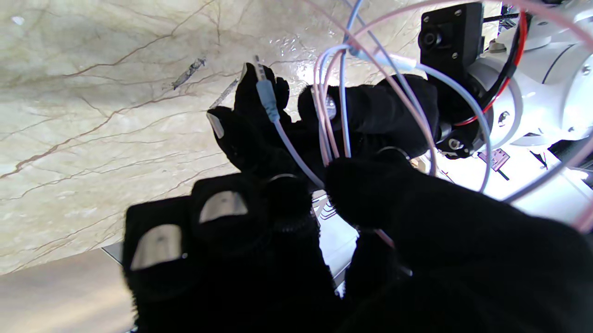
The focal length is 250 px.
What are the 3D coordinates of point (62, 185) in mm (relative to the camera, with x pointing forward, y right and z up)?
(259, -243, -20)

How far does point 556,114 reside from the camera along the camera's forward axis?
19.0 cm

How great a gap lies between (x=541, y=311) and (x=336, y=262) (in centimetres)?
87.2

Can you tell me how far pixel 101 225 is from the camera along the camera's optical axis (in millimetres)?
349

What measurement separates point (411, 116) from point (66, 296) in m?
0.506

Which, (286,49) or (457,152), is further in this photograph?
(286,49)

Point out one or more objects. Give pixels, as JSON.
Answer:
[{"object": "jack plug", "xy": [266, 95]}]

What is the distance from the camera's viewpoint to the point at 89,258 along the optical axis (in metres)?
0.399

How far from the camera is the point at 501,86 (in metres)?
0.173

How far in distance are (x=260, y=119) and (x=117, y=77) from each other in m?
0.151

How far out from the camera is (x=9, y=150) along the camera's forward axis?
0.655 feet

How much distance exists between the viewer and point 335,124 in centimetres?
13.5

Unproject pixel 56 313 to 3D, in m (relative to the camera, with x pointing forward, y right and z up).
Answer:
(0.346, -0.335, -0.205)

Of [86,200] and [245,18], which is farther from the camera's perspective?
[86,200]

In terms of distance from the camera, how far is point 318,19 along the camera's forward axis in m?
0.280

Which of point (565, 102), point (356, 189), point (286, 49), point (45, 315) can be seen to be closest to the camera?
point (356, 189)

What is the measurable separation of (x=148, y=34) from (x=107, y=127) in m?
0.101

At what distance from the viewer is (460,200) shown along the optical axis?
0.061 m
